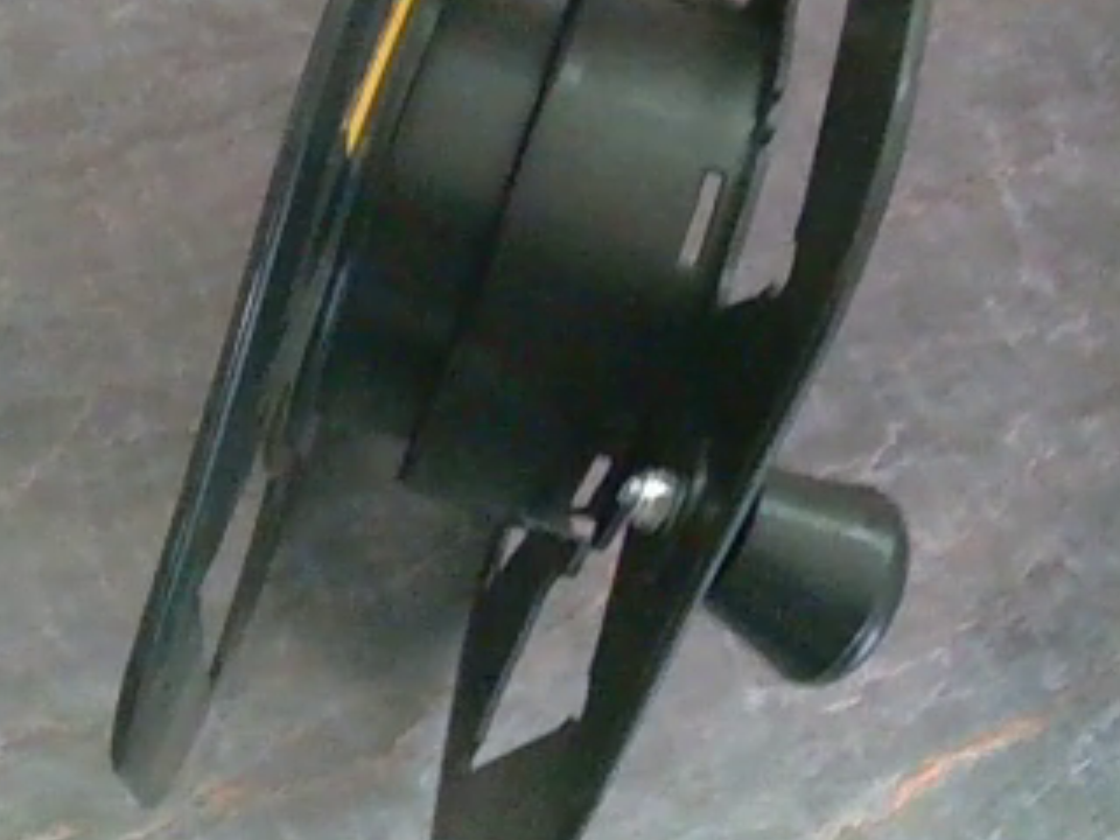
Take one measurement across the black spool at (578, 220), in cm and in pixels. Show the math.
Real span ≈ 7.2 cm
Opposite edges: (286, 134), (847, 299)
Span in pixels = √((847 − 286)² + (299 − 134)²) = 585 px
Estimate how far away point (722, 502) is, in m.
0.182
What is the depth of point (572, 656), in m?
0.387
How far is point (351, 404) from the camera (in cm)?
26.9
